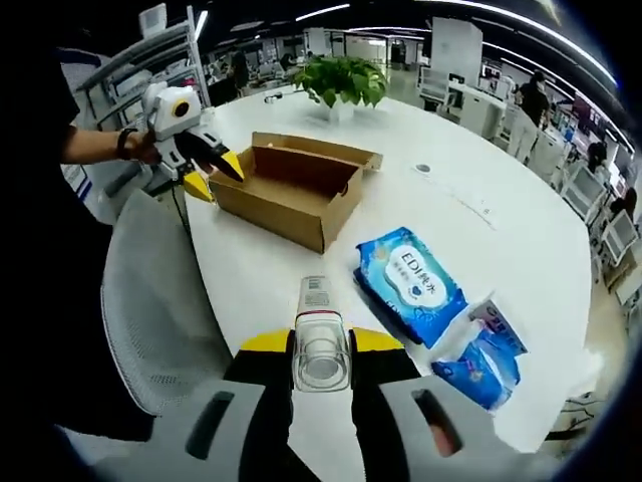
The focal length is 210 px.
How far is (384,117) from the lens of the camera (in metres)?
0.788

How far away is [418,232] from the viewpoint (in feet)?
1.249

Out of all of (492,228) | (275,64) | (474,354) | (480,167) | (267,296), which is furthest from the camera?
(275,64)

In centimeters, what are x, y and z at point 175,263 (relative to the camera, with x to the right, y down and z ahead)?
(-28.5, 5.1, 33.6)

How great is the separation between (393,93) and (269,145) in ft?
14.970

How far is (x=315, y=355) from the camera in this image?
83mm

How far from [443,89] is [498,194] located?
2905 millimetres

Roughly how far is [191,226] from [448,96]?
3.393 m

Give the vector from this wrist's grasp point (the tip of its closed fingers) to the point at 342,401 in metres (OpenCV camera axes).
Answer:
(0.015, 0.158, 0.087)

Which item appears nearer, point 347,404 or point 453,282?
point 347,404

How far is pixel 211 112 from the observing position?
1061mm

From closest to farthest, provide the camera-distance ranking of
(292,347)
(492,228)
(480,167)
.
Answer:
1. (292,347)
2. (492,228)
3. (480,167)

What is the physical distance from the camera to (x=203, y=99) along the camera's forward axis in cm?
161.2

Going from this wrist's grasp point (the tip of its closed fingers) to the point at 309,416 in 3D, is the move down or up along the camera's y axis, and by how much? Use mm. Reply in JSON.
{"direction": "down", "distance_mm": 178}

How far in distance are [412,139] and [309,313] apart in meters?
0.738

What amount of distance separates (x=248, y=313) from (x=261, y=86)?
19.285ft

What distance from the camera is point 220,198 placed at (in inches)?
16.72

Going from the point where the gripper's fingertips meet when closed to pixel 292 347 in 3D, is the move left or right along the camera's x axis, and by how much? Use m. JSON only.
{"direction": "left", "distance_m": 0.026}

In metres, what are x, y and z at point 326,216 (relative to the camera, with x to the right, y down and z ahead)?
(0.007, -0.031, 0.310)

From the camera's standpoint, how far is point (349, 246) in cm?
37.2

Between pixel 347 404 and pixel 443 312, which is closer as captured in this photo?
pixel 347 404

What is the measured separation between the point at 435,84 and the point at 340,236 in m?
3.294

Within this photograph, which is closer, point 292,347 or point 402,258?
point 292,347

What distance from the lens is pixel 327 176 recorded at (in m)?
0.438

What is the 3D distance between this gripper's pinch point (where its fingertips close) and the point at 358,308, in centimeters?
18.3

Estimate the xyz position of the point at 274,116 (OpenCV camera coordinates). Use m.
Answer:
(-0.232, -0.586, 0.894)

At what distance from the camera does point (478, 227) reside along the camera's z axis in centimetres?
37.6
